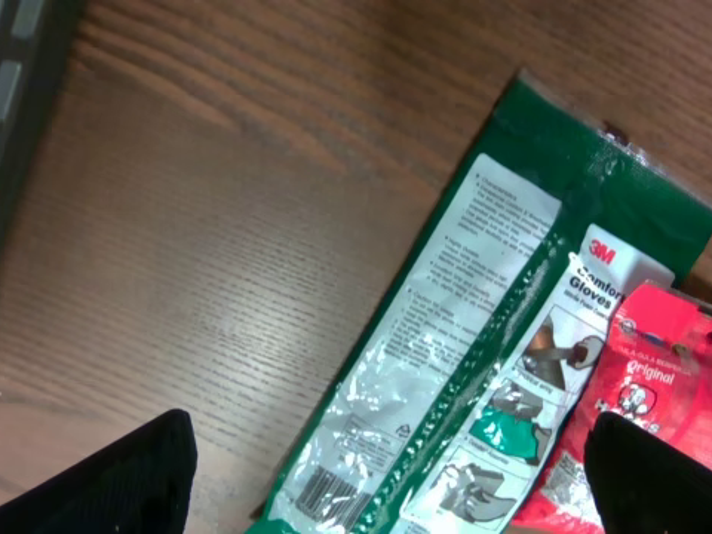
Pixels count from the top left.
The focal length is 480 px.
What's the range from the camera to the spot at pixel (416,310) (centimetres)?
25.7
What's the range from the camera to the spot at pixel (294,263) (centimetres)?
26.4
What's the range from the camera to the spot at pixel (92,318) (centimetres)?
27.4
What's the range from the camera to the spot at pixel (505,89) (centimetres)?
24.1
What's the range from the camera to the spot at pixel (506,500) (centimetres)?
27.1
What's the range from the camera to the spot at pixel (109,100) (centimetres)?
24.9
